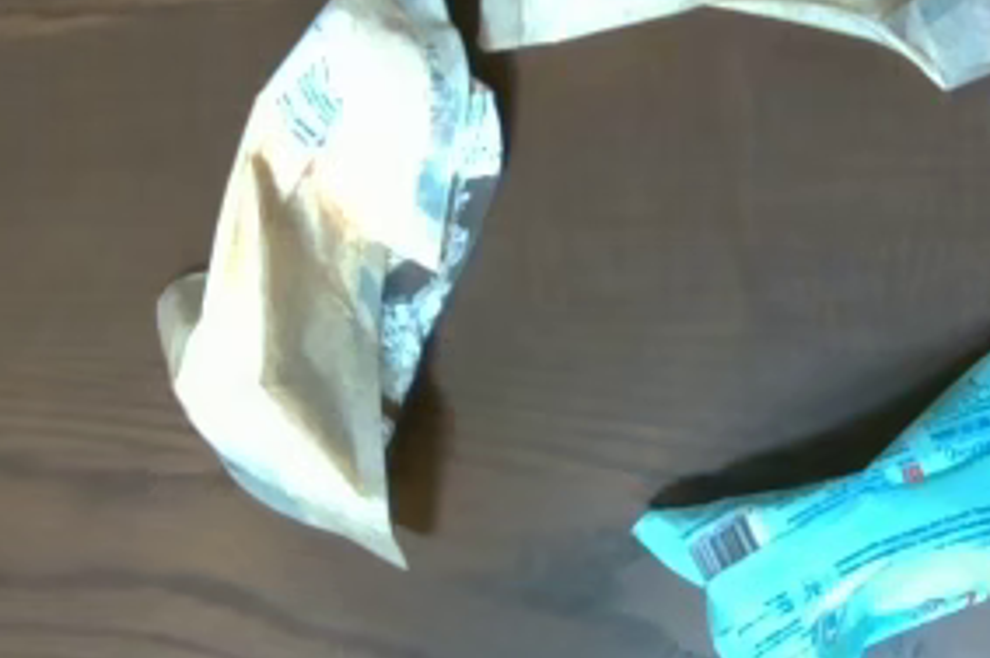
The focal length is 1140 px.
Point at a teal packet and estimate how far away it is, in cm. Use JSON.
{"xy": [977, 519], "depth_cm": 29.8}
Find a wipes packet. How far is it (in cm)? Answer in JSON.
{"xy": [362, 187], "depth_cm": 39.2}
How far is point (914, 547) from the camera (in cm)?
30.1
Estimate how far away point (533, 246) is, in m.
0.40
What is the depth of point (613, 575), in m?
0.38
